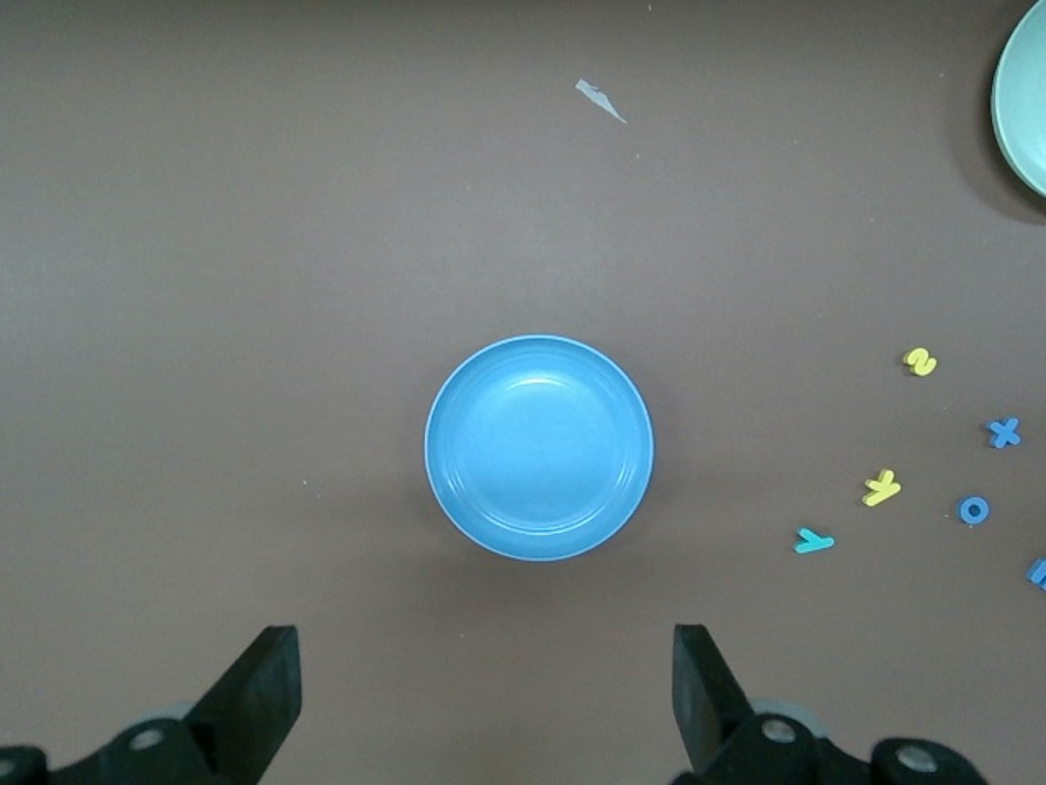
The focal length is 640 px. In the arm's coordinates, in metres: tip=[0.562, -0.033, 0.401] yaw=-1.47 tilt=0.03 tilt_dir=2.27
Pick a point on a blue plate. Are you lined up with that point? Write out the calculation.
Blue plate: at (540, 448)
Where the gripper would land: (529, 421)
Offset right in the picture ≈ 0.009 m
Offset up in the picture ≈ -0.025 m
Picture right, in the arm's axes = (cos(yaw), sin(yaw)) = (cos(-1.47), sin(-1.47)) = (0.101, -0.995)
Picture up, in the arm's axes = (-sin(yaw), cos(yaw)) = (0.995, 0.101)
Move = offset right * picture right + offset up * picture up = 0.009 * (0.101, -0.995) + (-0.025) * (0.995, 0.101) = (-0.024, -0.011) m
Goal = tip + move = (0.562, -0.033) + (-0.024, -0.011) = (0.538, -0.044) m
Distance to move = sqrt((-0.024)^2 + (-0.011)^2) = 0.026 m
Lined up (within 0.02 m)? 0.026 >= 0.02, so no
